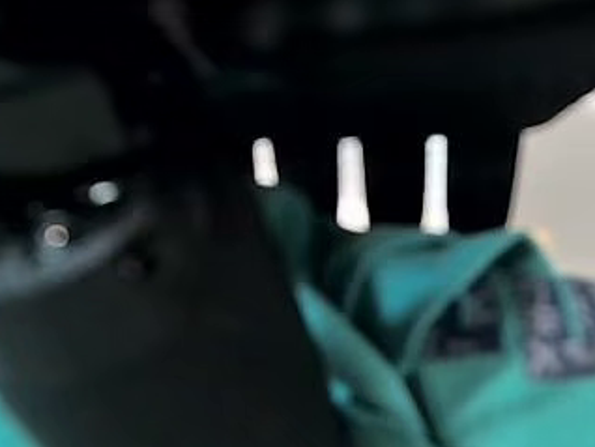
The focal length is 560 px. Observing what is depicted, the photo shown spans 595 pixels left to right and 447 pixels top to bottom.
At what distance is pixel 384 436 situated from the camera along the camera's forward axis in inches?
2.93

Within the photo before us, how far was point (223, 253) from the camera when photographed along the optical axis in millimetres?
54

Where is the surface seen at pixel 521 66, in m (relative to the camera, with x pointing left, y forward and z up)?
(-0.024, 0.060, 0.017)

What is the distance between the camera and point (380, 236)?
95mm

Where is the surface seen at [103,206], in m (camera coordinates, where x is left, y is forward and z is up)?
(0.016, 0.053, 0.001)

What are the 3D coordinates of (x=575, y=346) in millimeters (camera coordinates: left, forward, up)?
(-40, 76, -18)

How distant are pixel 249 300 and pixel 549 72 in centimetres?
4.1

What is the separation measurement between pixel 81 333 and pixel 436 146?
0.211ft

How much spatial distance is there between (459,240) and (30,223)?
0.194 ft

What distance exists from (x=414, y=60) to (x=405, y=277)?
0.121ft

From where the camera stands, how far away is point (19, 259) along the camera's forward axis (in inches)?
2.03

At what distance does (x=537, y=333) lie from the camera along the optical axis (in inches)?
3.04

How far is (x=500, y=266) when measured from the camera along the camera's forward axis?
0.275 ft

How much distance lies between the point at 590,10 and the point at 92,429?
0.210 ft

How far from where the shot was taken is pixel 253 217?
2.21 inches

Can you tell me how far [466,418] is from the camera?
7.4 centimetres

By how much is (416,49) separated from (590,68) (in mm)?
20

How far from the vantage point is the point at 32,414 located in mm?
56
